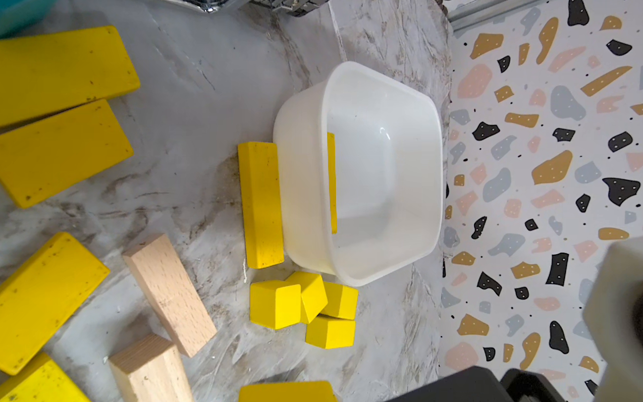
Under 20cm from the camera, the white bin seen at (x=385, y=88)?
No

